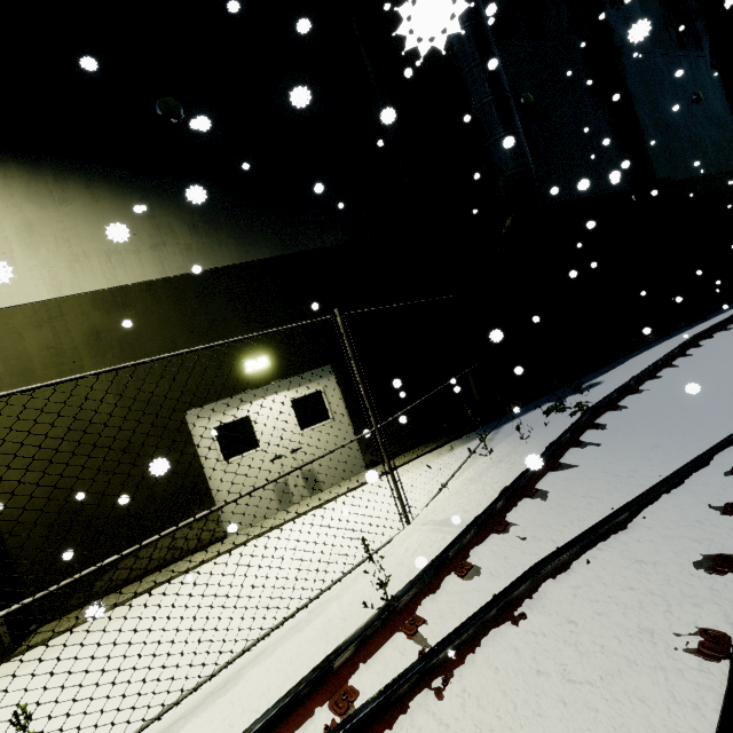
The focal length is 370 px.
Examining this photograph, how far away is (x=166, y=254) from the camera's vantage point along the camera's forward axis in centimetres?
693

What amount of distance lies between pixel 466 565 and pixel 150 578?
5576mm

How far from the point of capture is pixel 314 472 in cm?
766

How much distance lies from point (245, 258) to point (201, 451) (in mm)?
3913

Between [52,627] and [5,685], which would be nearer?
[5,685]

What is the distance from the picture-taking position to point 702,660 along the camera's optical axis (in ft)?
6.79

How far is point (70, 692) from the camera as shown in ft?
13.2

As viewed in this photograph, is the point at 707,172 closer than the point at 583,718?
No

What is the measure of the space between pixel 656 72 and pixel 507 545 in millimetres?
19566

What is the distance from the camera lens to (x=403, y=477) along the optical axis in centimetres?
716

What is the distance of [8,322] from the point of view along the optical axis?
5.93 metres

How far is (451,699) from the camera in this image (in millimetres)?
2344

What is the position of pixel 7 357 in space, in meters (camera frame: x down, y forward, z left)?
(-0.14, 5.88, 5.76)

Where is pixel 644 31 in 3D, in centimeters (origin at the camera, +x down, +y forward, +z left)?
(-237, 259, -196)

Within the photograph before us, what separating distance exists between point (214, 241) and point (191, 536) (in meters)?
5.60

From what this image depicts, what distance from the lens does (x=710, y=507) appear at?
320cm

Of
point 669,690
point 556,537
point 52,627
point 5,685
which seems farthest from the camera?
point 52,627

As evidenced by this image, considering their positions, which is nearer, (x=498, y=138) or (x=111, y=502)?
(x=111, y=502)

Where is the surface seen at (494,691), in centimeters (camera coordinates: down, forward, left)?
(204, 230, -80)

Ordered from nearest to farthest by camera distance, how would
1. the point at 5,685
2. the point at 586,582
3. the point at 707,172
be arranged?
the point at 586,582, the point at 5,685, the point at 707,172

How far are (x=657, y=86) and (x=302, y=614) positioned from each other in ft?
67.9

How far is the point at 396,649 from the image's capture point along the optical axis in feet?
9.34

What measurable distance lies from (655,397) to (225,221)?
8.54m
